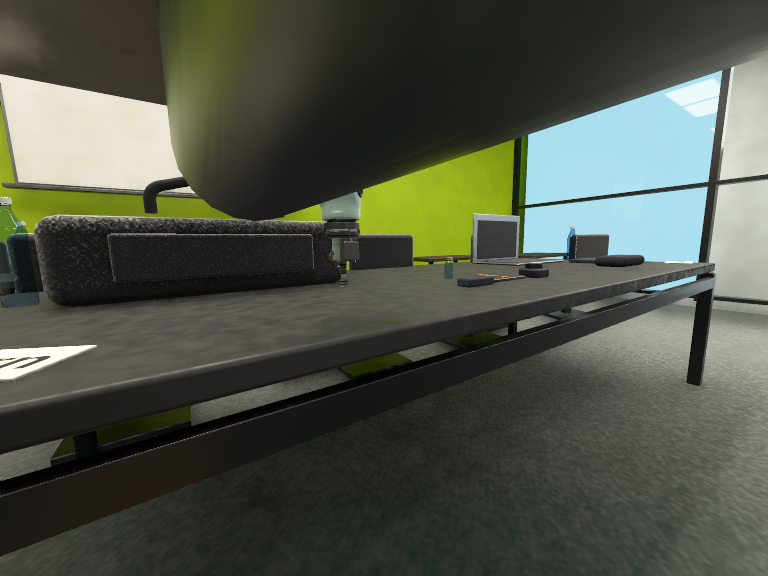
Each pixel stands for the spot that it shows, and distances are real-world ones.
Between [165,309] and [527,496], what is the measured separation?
4.206 ft

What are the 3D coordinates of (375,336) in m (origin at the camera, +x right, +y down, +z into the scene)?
(-0.015, 0.083, 0.521)

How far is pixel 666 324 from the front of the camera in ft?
10.41

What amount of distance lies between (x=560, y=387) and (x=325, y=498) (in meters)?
1.51

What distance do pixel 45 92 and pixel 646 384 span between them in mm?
4384

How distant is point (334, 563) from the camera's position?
33.53 inches

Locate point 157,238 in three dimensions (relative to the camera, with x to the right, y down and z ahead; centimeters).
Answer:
(-62.2, -13.6, 83.3)

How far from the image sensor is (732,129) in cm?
355.9

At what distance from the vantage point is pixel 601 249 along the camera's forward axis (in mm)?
3207

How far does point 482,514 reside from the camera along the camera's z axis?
1.00 meters

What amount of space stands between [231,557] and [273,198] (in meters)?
1.20

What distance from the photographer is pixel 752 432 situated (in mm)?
1388

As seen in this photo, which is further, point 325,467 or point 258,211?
point 325,467

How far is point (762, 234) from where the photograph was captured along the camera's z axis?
3447 millimetres

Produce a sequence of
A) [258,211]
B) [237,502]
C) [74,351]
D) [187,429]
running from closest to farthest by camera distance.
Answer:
[258,211] → [187,429] → [74,351] → [237,502]

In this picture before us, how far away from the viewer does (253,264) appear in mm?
976

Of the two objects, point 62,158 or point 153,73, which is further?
point 62,158

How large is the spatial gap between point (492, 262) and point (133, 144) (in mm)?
2851

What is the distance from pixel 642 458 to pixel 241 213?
173.6 cm

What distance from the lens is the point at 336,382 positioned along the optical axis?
6.495 feet

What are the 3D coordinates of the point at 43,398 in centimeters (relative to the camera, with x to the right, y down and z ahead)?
(-34.8, 11.3, 31.0)

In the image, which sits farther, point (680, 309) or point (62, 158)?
point (680, 309)

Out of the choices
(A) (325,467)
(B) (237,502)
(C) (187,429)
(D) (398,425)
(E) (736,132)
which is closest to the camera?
(C) (187,429)
